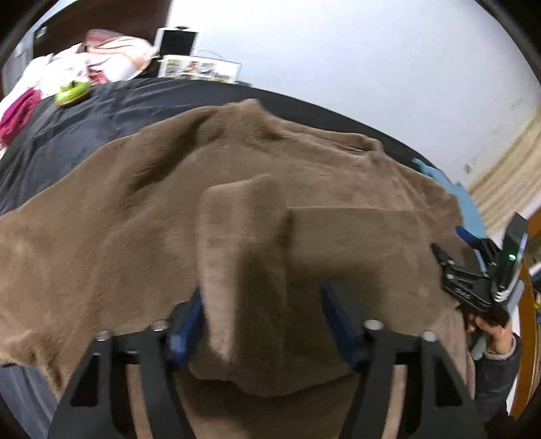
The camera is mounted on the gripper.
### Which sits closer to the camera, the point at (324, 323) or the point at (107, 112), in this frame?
The point at (324, 323) is closer to the camera.

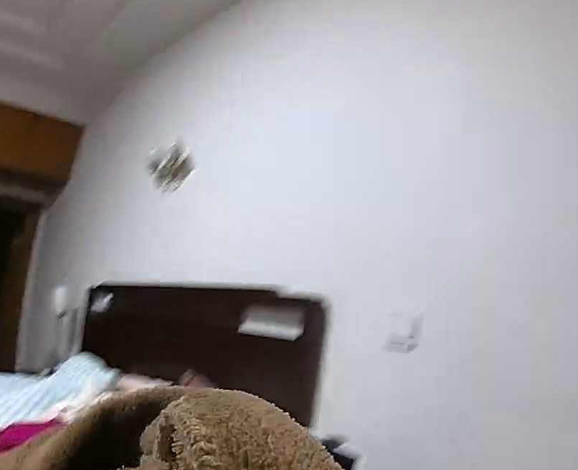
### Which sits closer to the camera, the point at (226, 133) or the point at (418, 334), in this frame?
The point at (418, 334) is closer to the camera.

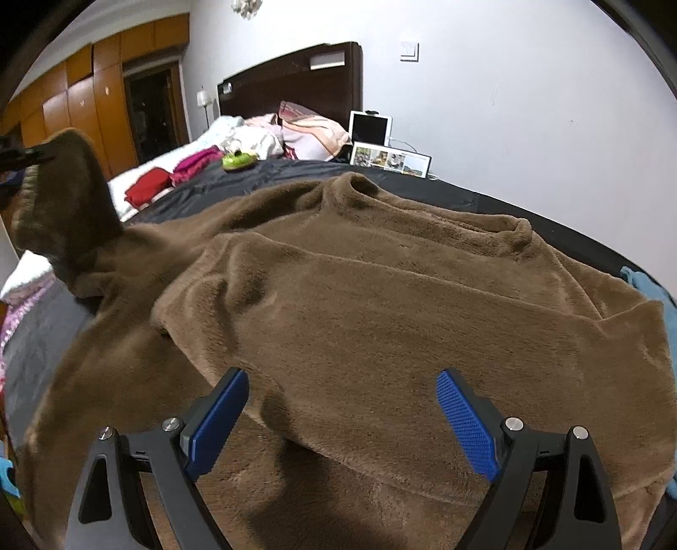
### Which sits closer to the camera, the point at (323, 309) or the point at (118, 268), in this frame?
The point at (323, 309) is closer to the camera.

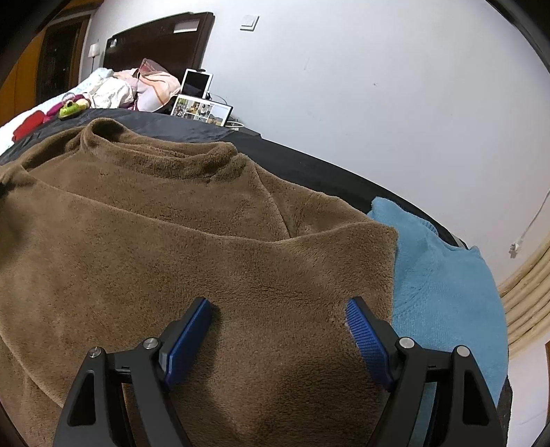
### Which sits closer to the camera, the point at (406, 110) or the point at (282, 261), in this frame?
The point at (282, 261) is closer to the camera.

